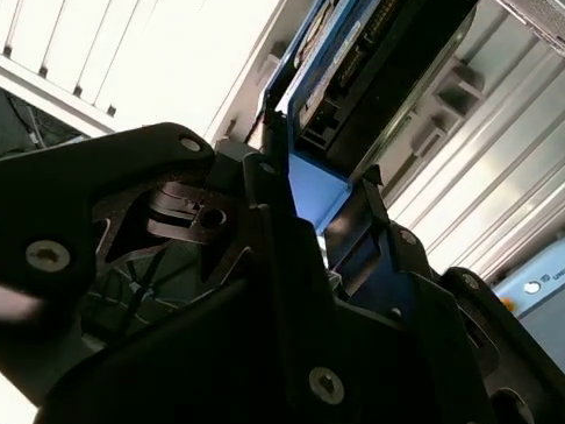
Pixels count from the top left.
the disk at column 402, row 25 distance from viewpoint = 4.9 in
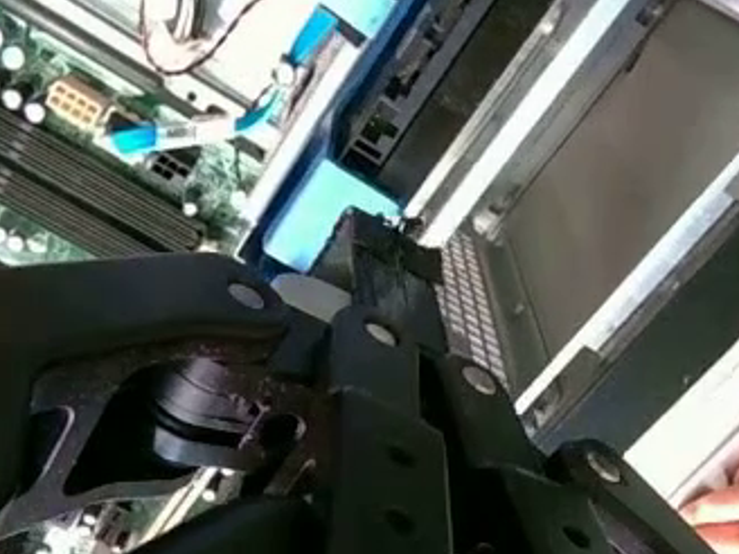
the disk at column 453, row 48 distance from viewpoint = 7.5 in
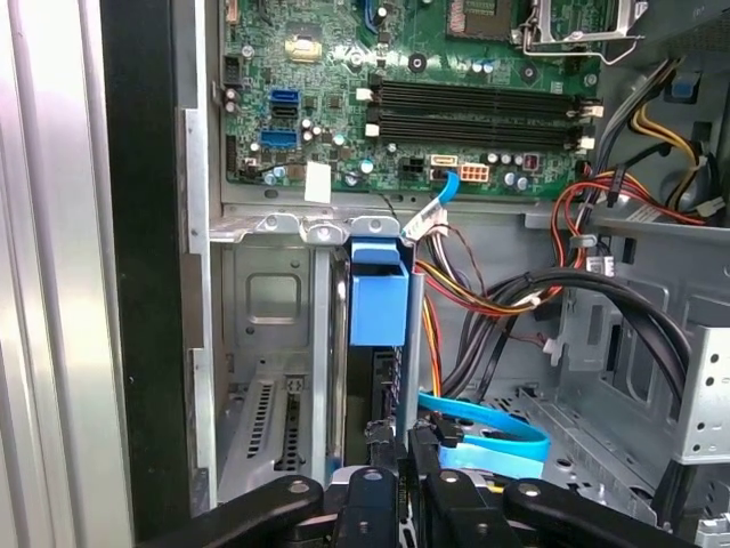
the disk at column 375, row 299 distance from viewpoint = 6.6 in
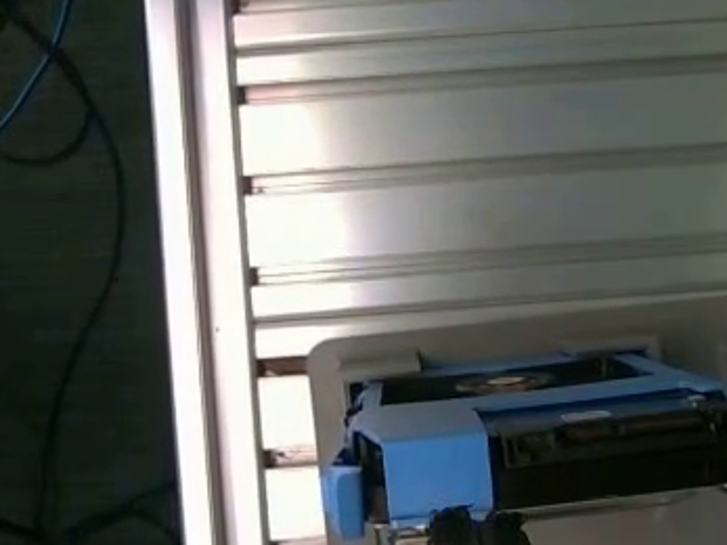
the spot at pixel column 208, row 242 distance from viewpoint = 14.4 in
